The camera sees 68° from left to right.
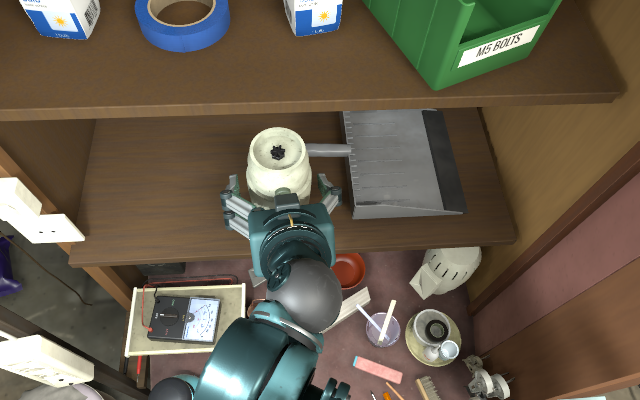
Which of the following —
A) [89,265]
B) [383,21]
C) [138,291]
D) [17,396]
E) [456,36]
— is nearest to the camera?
[456,36]

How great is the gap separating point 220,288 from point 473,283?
577 millimetres

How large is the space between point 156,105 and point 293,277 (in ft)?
0.812

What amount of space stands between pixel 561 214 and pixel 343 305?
0.515 m

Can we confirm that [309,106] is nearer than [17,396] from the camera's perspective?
Yes

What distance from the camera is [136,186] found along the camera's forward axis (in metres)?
0.876

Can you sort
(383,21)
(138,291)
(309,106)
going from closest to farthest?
(309,106), (383,21), (138,291)

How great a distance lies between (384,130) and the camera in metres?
0.960

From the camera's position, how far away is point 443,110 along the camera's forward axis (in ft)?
3.274

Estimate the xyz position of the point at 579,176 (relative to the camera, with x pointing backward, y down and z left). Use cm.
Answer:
(-69.5, -3.4, -37.7)

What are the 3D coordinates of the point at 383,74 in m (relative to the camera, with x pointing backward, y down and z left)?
(-0.577, -0.152, -0.077)

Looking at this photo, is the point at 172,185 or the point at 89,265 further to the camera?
the point at 172,185

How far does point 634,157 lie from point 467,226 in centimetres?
33.4

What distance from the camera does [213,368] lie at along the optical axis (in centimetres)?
44.2

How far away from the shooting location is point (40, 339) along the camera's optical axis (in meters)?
0.630

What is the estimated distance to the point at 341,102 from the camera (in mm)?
557

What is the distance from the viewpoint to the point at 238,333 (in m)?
0.465

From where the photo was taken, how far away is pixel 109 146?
0.917 m

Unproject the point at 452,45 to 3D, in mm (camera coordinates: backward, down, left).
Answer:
(-501, -162, -139)

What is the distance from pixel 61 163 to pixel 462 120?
75.5 centimetres

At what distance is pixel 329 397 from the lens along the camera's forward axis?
403mm

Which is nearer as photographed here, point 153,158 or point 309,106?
point 309,106

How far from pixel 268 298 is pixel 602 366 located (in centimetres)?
43.6
